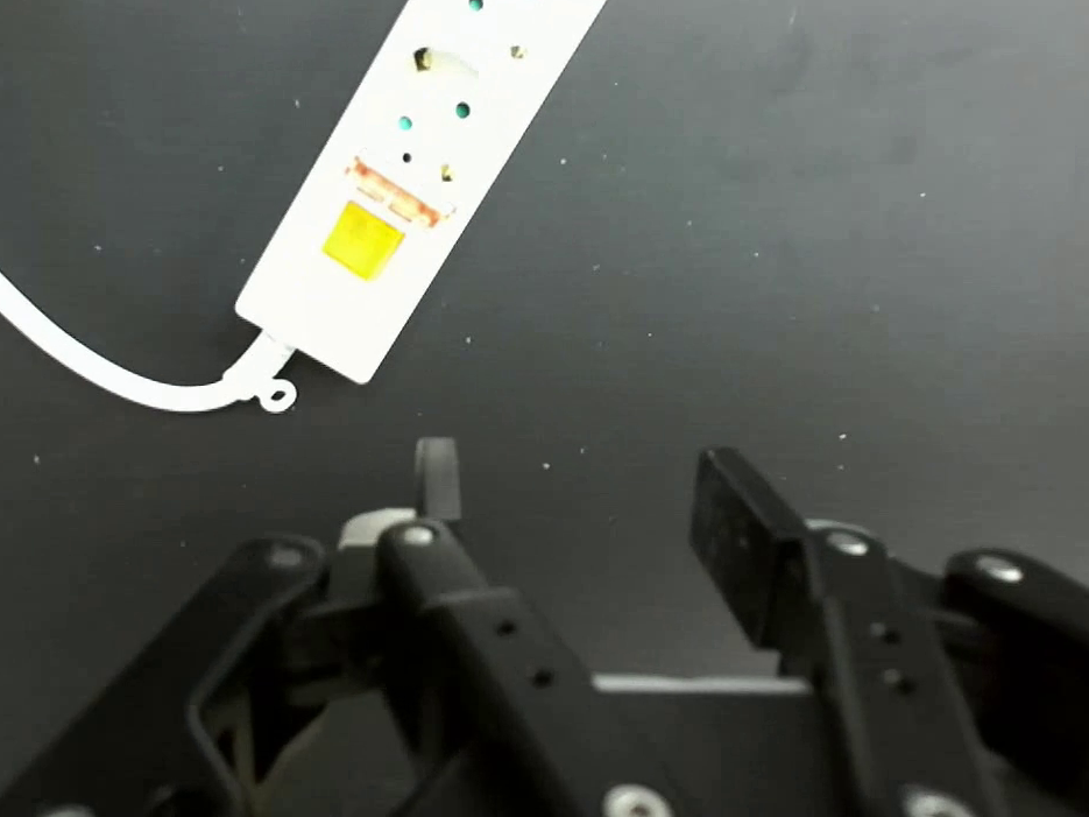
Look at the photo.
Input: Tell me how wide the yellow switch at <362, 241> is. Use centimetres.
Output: It measures about 2.0 centimetres.
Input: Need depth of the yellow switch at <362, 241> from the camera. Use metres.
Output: It's roughly 0.275 metres from the lens.
